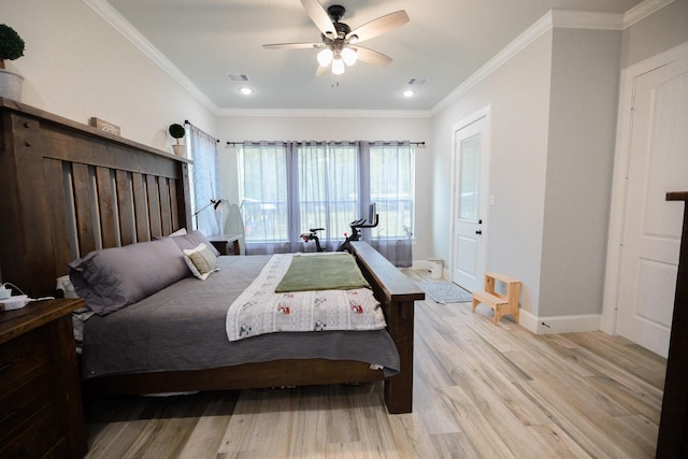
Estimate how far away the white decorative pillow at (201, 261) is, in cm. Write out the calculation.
Edges: (184, 249), (205, 280)
True size ≈ 29.1 cm
Size in pixels = √((205 − 184)² + (280 − 249)²) = 37 px
Focal length ≈ 280 px
Distance from the camera = focal length × true size / size in pixels = 280 × 29.1 / 37 = 220.2 cm
